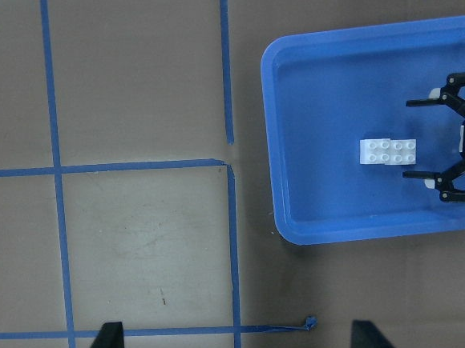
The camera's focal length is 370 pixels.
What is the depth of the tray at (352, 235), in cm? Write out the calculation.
Actual span ≈ 27.0 cm
Edge pixels: (360, 27), (381, 238)
Span in the image = √((381 − 360)² + (238 − 27)²) = 212 px
Depth = focal length × actual span ÷ span in the image = 370 × 27.0 ÷ 212 = 47.1 cm
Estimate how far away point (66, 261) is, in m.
0.54
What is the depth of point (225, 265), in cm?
52.6
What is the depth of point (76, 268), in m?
0.54
